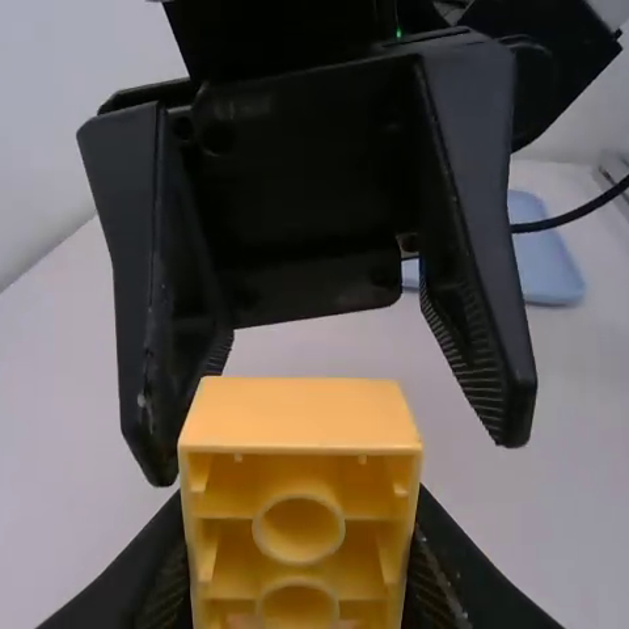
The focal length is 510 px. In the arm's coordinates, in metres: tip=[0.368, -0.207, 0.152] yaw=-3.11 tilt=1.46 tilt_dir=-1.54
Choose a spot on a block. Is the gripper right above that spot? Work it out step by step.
Block: at (302, 454)
Spot straight below the gripper: (298, 505)
Error right in the image: about 0.002 m
Error up in the image: about -0.014 m, ignoring height (the point only appears above the landing spot because of the viewpoint)
Image right, in the arm's axes = (cos(yaw), sin(yaw)) = (cos(-3.11), sin(-3.11)) = (-1.000, -0.032)
Image up, in the arm's axes = (-sin(yaw), cos(yaw)) = (0.032, -1.000)
Move = error right * image right + error up * image up = 0.002 * (-1.000, -0.032) + (-0.014) * (0.032, -1.000) = (-0.002, 0.014) m
New position = tip + move = (0.368, -0.207) + (-0.002, 0.014) = (0.366, -0.193) m
Length of the move = sqrt((-0.002)^2 + 0.014^2) = 0.014 m
Lined up (within 0.02 m)? 0.014 < 0.02, so yes
